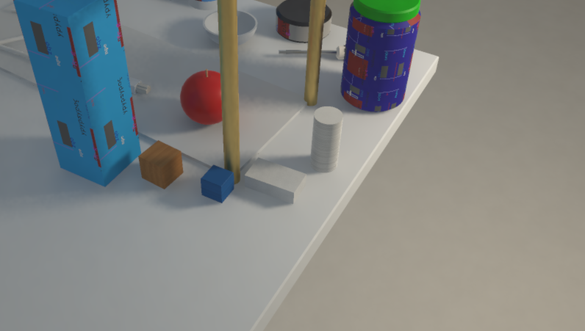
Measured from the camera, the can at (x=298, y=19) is 92.1 centimeters away.
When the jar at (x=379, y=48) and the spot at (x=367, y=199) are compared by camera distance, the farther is the spot at (x=367, y=199).
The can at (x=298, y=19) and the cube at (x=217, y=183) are 35.3 centimeters apart.
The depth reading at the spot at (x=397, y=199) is 159.8 centimeters.
